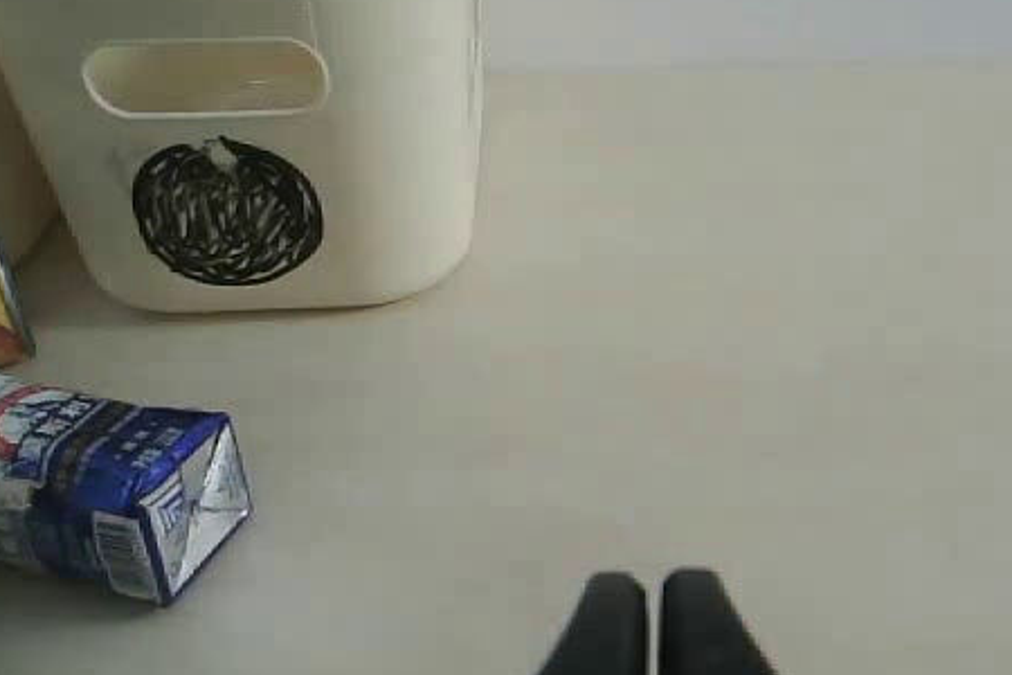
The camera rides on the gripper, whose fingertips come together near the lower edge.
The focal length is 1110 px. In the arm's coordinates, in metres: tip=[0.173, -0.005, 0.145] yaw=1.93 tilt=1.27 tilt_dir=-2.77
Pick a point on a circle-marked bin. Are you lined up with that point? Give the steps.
Circle-marked bin: pixel (237, 39)
Going straight down, the gripper lands: below the image
Error right in the image ~ -0.145 m
Error up in the image ~ 0.291 m
Image right, in the arm's axes = (cos(yaw), sin(yaw)) = (cos(1.93), sin(1.93)) = (-0.352, 0.936)
Image up, in the arm's axes = (-sin(yaw), cos(yaw)) = (-0.936, -0.352)
Move = error right * image right + error up * image up = -0.145 * (-0.352, 0.936) + 0.291 * (-0.936, -0.352) = (-0.221, -0.238) m
New position = tip + move = (0.173, -0.005) + (-0.221, -0.238) = (-0.048, -0.243) m
Length of the move = sqrt((-0.221)**2 + (-0.238)**2) = 0.325 m
Lined up (within 0.02 m)? 0.325 >= 0.02, so no
